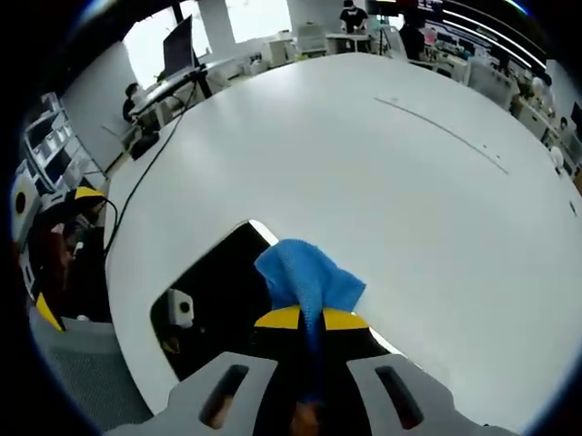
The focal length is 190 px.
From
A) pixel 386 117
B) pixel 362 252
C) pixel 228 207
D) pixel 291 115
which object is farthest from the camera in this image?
pixel 291 115

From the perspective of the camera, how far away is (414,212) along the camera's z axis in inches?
6.41

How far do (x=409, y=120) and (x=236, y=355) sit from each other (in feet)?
1.18

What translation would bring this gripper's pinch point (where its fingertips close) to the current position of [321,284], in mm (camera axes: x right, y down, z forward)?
(0, -16, -13)

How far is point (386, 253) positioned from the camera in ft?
0.48

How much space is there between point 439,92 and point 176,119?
2.548ft

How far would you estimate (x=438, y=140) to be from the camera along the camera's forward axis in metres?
0.22

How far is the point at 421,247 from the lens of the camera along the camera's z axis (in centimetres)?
14.3

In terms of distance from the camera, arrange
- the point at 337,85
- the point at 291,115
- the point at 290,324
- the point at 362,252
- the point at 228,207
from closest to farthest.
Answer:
the point at 290,324, the point at 362,252, the point at 228,207, the point at 291,115, the point at 337,85

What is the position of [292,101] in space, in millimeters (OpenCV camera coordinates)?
(-21, -239, 325)

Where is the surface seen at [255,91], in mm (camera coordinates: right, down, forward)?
(-125, -342, 406)

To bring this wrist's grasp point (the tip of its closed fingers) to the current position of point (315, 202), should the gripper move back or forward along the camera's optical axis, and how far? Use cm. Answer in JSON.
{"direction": "forward", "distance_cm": 5.6}

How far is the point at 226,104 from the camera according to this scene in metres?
0.38

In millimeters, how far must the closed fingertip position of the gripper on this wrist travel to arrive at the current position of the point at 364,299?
35

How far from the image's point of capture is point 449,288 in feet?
0.39

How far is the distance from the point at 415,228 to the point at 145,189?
40.4 centimetres

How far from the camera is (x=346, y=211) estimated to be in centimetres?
17.3

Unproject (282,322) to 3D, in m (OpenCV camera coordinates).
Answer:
(-0.010, 0.049, 0.083)

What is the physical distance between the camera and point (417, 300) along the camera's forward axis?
0.12m

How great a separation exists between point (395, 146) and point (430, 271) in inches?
6.45

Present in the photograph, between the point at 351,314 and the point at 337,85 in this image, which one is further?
the point at 337,85

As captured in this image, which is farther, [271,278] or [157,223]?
[157,223]

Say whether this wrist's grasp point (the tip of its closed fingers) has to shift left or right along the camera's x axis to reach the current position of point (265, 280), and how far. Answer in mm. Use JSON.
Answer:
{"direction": "left", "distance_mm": 38}

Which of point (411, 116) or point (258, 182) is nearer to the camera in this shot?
point (258, 182)

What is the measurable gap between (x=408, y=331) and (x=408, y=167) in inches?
6.87

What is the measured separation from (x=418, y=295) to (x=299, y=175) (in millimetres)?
165

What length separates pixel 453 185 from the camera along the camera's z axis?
173 millimetres
